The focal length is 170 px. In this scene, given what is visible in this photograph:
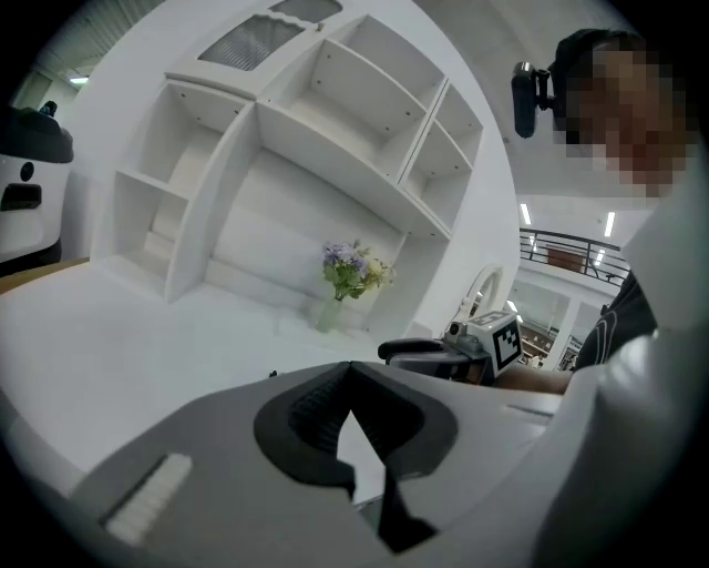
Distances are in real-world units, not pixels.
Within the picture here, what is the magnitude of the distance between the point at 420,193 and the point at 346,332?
72.1 centimetres

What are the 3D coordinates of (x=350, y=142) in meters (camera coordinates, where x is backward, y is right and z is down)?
(-0.541, -0.004, -0.537)

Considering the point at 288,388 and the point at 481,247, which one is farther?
the point at 481,247

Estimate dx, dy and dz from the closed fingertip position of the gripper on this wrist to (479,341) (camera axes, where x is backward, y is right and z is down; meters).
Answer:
(-0.071, 0.159, 0.026)

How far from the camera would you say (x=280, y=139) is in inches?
14.51

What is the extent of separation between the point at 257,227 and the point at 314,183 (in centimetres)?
25.5

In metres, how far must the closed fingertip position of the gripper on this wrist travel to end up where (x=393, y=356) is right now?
0.093

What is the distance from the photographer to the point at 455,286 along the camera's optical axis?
1049 mm

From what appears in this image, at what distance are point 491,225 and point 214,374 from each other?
1723mm

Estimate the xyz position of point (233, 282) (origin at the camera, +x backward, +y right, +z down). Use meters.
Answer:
(-0.512, -0.412, 0.005)

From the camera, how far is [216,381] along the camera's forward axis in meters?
0.207

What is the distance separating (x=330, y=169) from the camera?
0.457 metres

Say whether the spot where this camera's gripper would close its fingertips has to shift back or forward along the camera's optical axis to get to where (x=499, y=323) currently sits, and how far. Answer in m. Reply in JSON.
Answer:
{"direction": "forward", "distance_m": 0.055}

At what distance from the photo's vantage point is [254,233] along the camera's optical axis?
51.8cm

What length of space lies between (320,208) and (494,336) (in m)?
0.610

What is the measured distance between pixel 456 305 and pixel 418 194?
862mm

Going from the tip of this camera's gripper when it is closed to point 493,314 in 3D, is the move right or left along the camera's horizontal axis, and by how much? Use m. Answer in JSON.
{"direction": "right", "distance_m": 0.207}

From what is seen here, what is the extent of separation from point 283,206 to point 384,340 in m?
0.626

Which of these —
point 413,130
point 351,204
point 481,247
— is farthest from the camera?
point 481,247

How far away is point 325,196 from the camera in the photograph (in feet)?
1.893

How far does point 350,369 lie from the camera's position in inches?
3.93

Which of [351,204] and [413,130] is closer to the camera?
[413,130]

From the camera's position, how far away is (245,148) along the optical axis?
33.3cm

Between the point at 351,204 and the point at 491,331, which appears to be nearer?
the point at 491,331

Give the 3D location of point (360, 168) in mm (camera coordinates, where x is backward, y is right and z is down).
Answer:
(-385, 23, -291)

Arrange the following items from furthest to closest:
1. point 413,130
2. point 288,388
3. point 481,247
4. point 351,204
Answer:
1. point 481,247
2. point 351,204
3. point 413,130
4. point 288,388

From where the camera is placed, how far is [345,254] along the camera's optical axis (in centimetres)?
41.6
